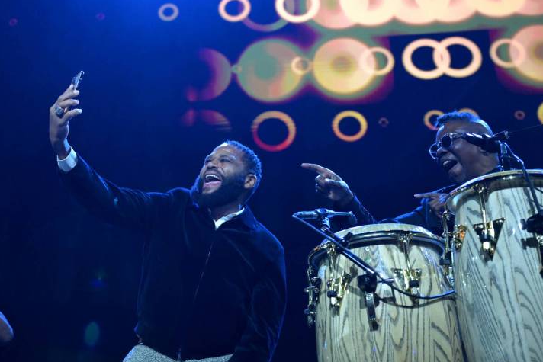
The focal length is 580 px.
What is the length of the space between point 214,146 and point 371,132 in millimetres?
1219

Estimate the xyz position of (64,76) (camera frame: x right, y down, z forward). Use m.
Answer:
(-1.62, -0.82, 4.53)

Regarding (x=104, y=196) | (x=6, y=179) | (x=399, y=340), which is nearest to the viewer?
(x=399, y=340)

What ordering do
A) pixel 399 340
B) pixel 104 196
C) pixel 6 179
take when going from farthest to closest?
pixel 6 179 > pixel 104 196 > pixel 399 340

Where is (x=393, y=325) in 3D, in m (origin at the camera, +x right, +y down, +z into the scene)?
(0.51, 0.60, 2.41)

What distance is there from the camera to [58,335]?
395 cm

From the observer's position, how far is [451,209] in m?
2.46

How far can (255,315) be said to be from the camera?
334cm

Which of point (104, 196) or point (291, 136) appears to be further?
point (291, 136)

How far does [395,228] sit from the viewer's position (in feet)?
8.59

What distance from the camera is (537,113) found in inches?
172

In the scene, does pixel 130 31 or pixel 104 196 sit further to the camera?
pixel 130 31

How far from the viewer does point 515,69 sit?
4423 millimetres

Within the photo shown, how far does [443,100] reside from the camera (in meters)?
4.45

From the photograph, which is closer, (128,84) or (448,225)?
(448,225)

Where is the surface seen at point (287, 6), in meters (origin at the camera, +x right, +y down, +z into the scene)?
(0.13, -1.40, 4.64)

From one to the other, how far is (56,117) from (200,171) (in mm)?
1246

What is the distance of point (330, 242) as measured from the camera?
2.71m

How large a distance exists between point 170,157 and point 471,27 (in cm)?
256

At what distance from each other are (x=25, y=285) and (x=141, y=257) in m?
0.81

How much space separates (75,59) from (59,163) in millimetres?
1642

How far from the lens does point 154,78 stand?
180 inches

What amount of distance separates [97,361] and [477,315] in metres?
2.71
